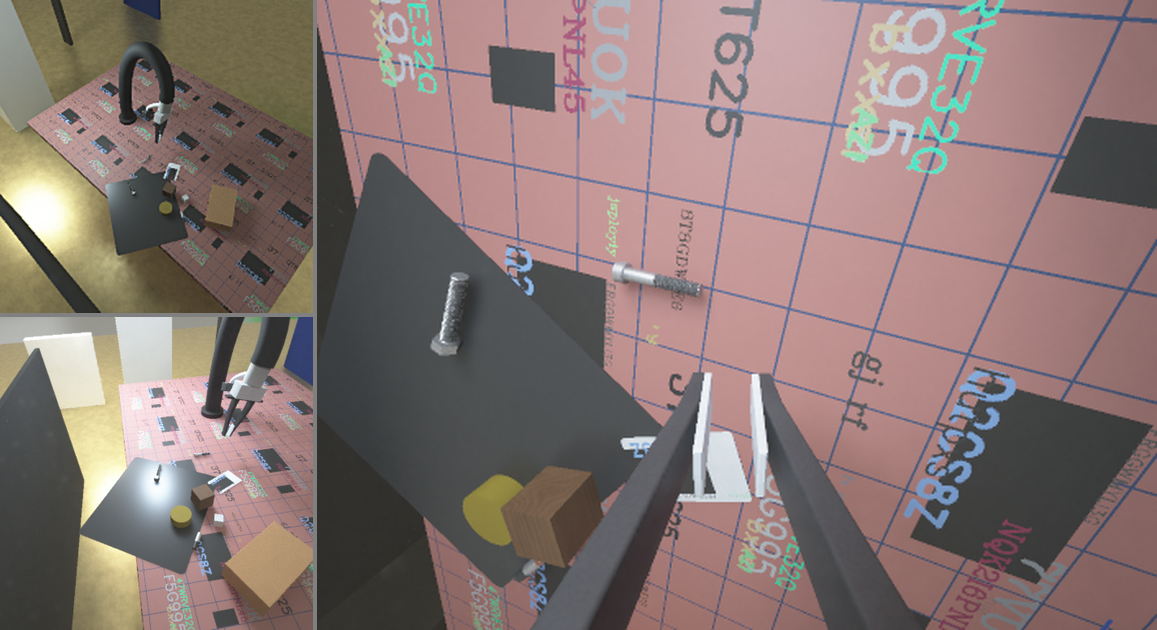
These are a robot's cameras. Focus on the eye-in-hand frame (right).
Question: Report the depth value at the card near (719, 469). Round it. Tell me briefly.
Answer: Depth: 23 cm.

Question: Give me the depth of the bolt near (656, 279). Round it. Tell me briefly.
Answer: 19 cm.

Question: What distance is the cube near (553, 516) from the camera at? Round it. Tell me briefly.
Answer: Estimated at 24 cm.

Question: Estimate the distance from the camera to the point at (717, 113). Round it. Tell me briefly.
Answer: Depth: 17 cm.

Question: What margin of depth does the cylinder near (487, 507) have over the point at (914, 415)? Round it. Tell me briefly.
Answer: Around 10 cm, I think.

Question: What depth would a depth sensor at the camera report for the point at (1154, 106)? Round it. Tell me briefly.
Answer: About 13 cm from the camera.

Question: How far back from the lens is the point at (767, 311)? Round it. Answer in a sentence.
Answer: The depth is 19 cm.

